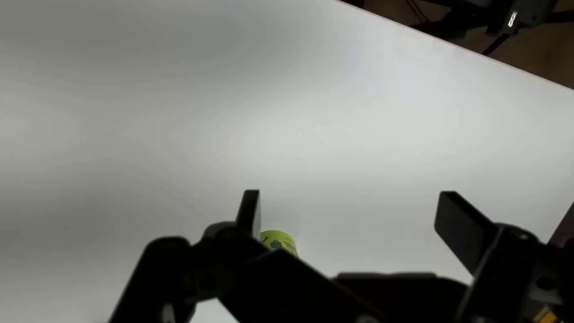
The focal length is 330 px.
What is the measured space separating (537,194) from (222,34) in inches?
23.96

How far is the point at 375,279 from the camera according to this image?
0.316 ft

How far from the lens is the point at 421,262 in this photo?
62.1 cm

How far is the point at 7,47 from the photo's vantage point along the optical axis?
1.334 feet

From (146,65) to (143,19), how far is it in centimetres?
5.6

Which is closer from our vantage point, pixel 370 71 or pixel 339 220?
pixel 370 71

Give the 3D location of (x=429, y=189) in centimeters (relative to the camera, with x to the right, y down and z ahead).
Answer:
(24.2, 4.5, 56.4)

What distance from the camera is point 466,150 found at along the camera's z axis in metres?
0.546

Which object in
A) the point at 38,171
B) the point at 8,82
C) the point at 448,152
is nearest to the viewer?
the point at 8,82

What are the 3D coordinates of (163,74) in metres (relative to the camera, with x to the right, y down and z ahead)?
(-0.169, -0.119, 0.441)

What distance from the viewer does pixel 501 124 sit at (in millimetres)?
537

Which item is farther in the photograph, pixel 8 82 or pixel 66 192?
pixel 66 192

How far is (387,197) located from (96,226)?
468mm

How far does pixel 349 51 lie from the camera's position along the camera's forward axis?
0.463 m

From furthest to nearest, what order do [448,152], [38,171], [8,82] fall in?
[448,152] > [38,171] > [8,82]

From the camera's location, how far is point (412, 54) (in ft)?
1.561

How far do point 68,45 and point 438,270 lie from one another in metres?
0.704

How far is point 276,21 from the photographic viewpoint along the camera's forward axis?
43.6cm

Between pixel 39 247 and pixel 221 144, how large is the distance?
325 millimetres

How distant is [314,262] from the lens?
588mm

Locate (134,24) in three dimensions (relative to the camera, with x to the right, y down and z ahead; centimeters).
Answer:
(-19.5, -17.4, 41.6)

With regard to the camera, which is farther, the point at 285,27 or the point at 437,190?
the point at 437,190

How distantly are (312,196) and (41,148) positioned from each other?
0.396 m
